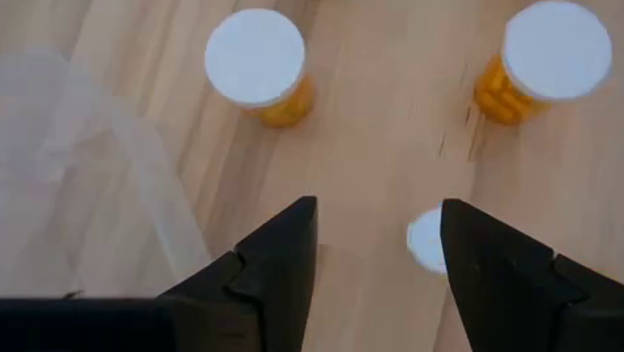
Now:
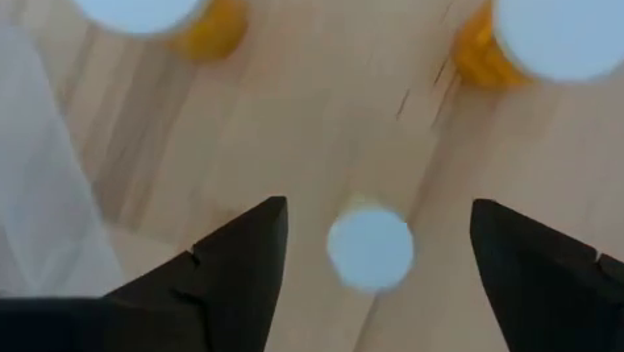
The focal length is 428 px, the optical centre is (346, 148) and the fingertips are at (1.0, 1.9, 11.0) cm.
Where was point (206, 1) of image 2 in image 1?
[301, 77]
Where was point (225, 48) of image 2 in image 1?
[301, 115]
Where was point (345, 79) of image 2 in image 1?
[393, 129]
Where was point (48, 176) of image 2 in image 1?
[169, 229]
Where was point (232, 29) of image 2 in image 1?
[308, 100]
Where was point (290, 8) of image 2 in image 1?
[347, 80]
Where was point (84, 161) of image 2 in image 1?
[197, 214]
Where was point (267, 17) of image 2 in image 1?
[330, 89]
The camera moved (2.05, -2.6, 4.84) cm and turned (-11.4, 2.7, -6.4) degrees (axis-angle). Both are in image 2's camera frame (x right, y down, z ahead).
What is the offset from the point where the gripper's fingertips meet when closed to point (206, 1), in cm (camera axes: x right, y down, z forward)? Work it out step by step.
Match in image 1: (301, 77)
Lens distortion: small
Corrected for the turn = (301, 77) rotated by (11.4, -2.7, 6.4) degrees = (291, -21)
Shift in x = 291 − 206 = 85 px
Pixels from centre = 291 − 346 = -55 px
Depth = (focal length × move right − pixels from centre × move ahead) / shift = (428 × 2.05 − (-55) × 4.84) / 85 = (877.4 − (-266.2)) / 85 = 1143.6 / 85 = 13.5 cm
Right of the camera = (x − centre x) × depth / focal length = (206 − 346) × 13.5 / 428 = -4.4 cm
Down from the camera = (y − centre y) × depth / focal length = (1 − 148) × 13.5 / 428 = -4.6 cm
Offset = (right, down, depth) − fingertips = (-4.4, -4.6, 13.5) − (1.0, 1.9, 11.0) = (-5.4, -6.5, 2.5) cm
Between the fingers? no
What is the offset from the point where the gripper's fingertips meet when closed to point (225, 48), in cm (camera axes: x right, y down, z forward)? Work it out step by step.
Match in image 1: (301, 115)
Lens distortion: small
Corrected for the turn = (301, 115) rotated by (11.4, -2.7, 6.4) degrees = (287, 20)
Shift in x = 287 − 225 = 62 px
Pixels from centre = 287 − 346 = -59 px
Depth = (focal length × move right − pixels from centre × move ahead) / shift = (428 × 2.05 − (-59) × 4.84) / 62 = (877.4 − (-285.56)) / 62 = 1162.96 / 62 = 18.8 cm
Right of the camera = (x − centre x) × depth / focal length = (225 − 346) × 18.8 / 428 = -5.3 cm
Down from the camera = (y − centre y) × depth / focal length = (48 − 148) × 18.8 / 428 = -4.4 cm
Offset = (right, down, depth) − fingertips = (-5.3, -4.4, 18.8) − (1.0, 1.9, 11.0) = (-6.3, -6.3, 7.8) cm
Between the fingers? no
